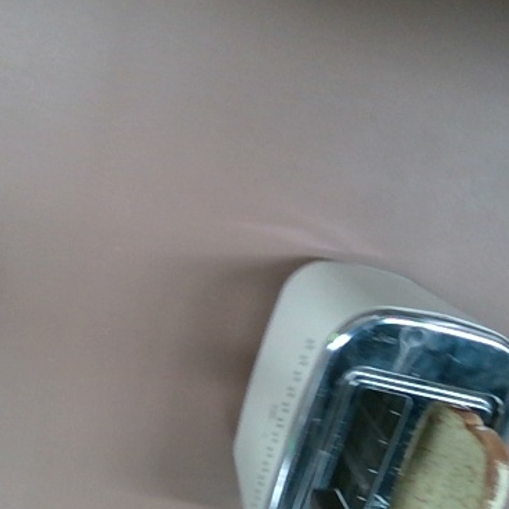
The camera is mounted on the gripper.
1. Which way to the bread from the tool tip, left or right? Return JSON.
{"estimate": "right"}
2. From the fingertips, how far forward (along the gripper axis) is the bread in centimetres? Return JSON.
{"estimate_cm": 18.7}
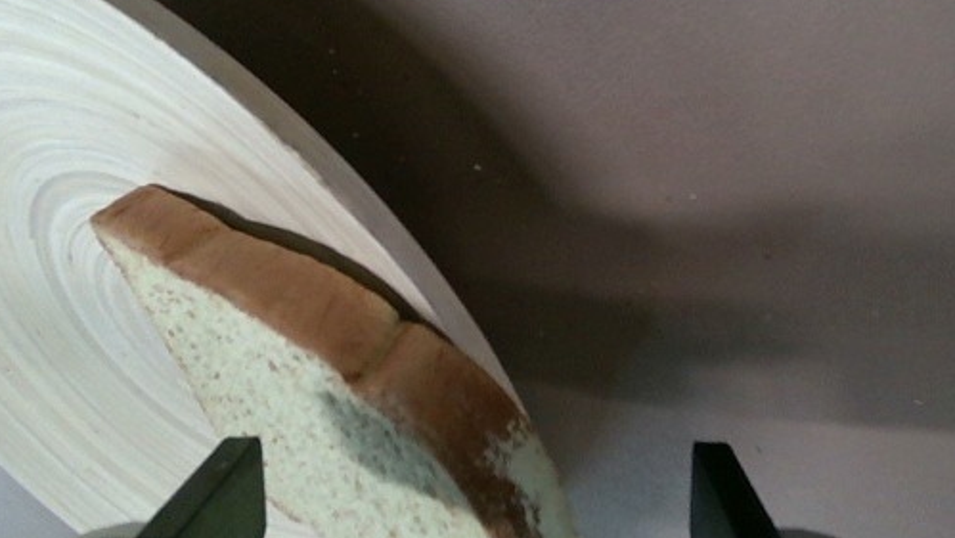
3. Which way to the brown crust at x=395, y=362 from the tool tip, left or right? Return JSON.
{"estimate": "left"}
